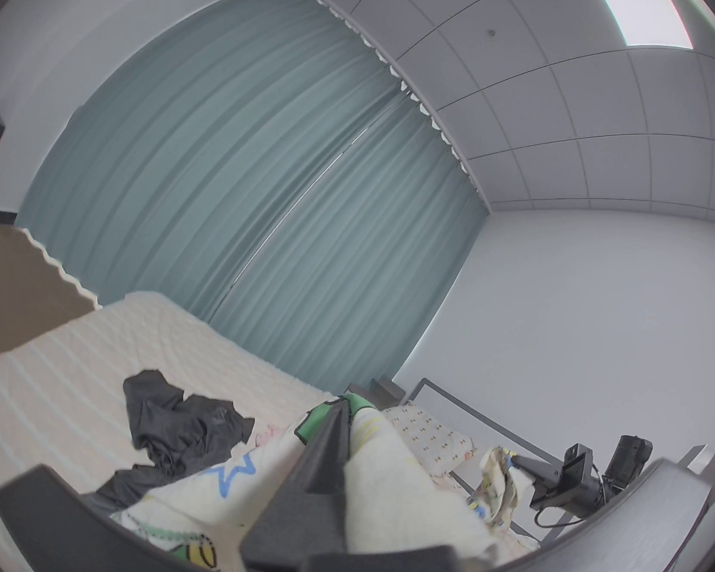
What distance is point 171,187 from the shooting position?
39.64 inches

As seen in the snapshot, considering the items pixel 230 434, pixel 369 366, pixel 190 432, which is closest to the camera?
pixel 190 432

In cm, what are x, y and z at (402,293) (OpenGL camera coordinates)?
(39.4, -7.0, -195.1)

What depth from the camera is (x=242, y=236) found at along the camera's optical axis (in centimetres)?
126.7

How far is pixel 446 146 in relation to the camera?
1.956 m

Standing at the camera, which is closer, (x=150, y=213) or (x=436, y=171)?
(x=150, y=213)

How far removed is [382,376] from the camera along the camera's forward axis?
6.627 ft

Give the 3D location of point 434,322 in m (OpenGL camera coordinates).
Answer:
(0.759, -0.363, -2.138)

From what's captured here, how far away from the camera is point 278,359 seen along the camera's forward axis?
4.949 feet

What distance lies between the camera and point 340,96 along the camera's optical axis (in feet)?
4.509

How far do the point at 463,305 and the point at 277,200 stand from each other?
1.806 meters

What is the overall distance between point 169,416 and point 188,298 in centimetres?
108.5

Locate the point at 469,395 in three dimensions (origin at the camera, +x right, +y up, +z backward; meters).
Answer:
(0.827, -0.799, -1.435)

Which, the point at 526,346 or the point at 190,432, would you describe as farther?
the point at 526,346

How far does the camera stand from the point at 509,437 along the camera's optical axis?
1048 millimetres

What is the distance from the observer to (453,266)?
2.231m

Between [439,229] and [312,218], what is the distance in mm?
1246

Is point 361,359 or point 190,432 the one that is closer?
point 190,432

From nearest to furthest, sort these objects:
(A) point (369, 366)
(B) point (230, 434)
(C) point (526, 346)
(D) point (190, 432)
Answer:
(D) point (190, 432), (B) point (230, 434), (C) point (526, 346), (A) point (369, 366)

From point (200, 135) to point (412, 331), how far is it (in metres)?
2.280

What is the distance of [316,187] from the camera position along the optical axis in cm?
143.5

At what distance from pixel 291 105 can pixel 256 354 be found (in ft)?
5.707

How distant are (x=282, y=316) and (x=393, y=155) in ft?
5.043
